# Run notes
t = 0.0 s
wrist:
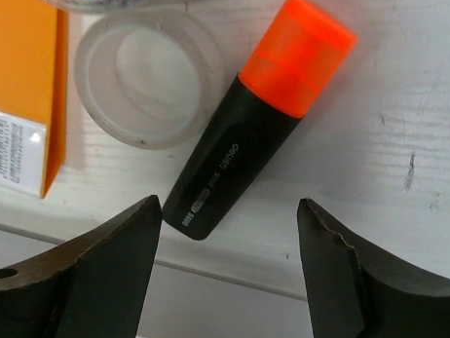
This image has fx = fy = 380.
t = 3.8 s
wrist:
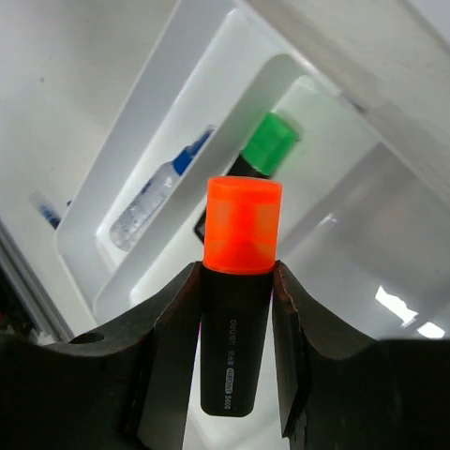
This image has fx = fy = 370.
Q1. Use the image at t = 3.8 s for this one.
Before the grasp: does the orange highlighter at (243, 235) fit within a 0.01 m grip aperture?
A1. no

